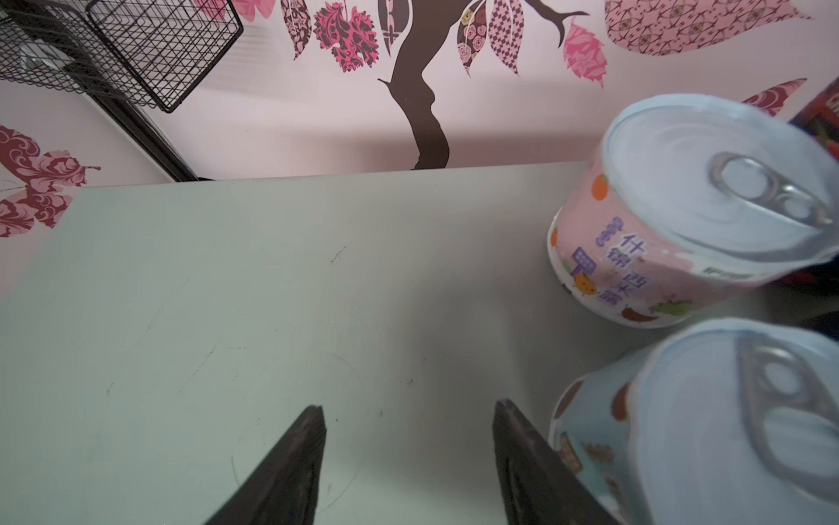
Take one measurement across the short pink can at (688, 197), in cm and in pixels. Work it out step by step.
True size ≈ 7.6 cm
Edges: (647, 98), (728, 294)
Size in the image = √((728 − 647)² + (294 − 98)²) = 212 px
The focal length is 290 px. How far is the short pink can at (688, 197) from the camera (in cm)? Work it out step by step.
Distance = focal length × true size / size in the image = 290 × 7.6 / 212 = 10.4 cm
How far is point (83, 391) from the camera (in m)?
0.14
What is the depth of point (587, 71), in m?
0.34
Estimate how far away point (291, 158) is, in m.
0.59
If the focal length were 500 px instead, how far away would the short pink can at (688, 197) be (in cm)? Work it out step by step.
Distance = focal length × true size / size in the image = 500 × 7.6 / 212 = 17.9 cm
